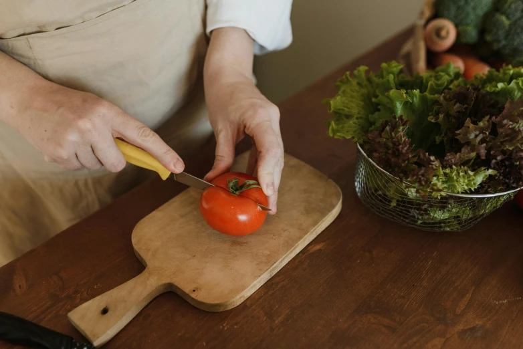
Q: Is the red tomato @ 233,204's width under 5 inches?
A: Yes.
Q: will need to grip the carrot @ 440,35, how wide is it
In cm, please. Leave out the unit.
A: 4.4
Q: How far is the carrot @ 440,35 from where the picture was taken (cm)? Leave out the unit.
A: 82.5
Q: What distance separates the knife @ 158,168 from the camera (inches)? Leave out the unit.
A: 25.4
